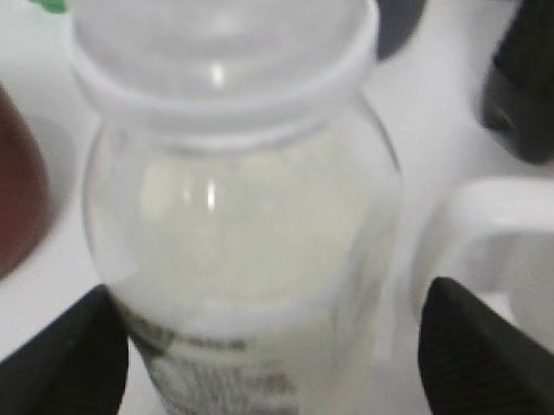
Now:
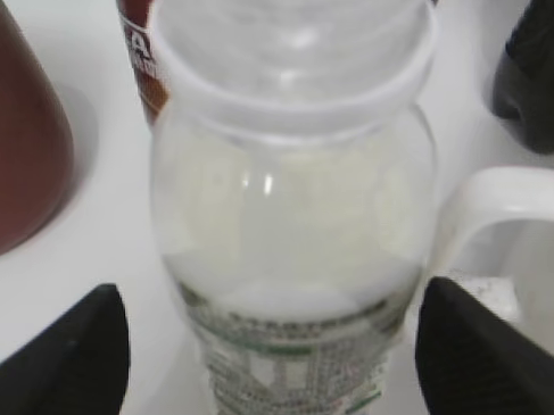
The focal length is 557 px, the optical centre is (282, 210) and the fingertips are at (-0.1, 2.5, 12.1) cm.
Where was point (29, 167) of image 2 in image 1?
out of view
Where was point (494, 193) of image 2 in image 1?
[481, 206]
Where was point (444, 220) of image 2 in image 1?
[430, 235]
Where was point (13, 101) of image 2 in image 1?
out of view
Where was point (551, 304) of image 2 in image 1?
[550, 319]
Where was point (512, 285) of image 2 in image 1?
[508, 301]
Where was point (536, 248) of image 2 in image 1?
[531, 262]
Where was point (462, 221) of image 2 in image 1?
[449, 235]
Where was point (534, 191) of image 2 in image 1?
[524, 200]
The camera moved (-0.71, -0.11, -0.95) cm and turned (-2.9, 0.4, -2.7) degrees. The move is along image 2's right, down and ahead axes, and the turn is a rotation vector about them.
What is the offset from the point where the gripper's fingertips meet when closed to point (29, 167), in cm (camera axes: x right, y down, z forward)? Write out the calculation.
Match in image 1: out of view, so can't triangulate
Depth by eye ~ 19.1 cm
Right of the camera = (x - centre x) * depth / focal length = (29 - 282) * 19.1 / 557 = -8.7 cm
Down from the camera = (y - centre y) * depth / focal length = (167 - 210) * 19.1 / 557 = -1.5 cm
Offset = (right, down, depth) - fingertips = (-8.7, -1.5, 19.1) - (-0.1, 2.5, 12.1) = (-8.6, -4.0, 7.0) cm
If I closed now, would that point be between the fingertips? no
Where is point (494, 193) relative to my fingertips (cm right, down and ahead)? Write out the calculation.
Match in image 1: (481, 206)
Lens distortion: small
With the camera's turn undone = (481, 206) rotated by (2.9, -0.4, 2.7) degrees = (477, 187)
Shift in x = 477 - 494 = -17 px
Pixels from centre = 477 - 282 = 195 px
Depth = (focal length * move right - pixels from centre * move ahead) / shift = (557 * (-0.71) - 195 * (-0.95)) / (-17) = (-395.47 - (-185.25)) / (-17) = -210.22 / (-17) = 12.4 cm
Right of the camera = (x - centre x) * depth / focal length = (494 - 282) * 12.4 / 557 = 4.7 cm
Down from the camera = (y - centre y) * depth / focal length = (193 - 210) * 12.4 / 557 = -0.4 cm
Offset = (right, down, depth) - fingertips = (4.7, -0.4, 12.4) - (-0.1, 2.5, 12.1) = (4.8, -2.9, 0.3) cm
If I closed now, would that point be between the fingertips? no
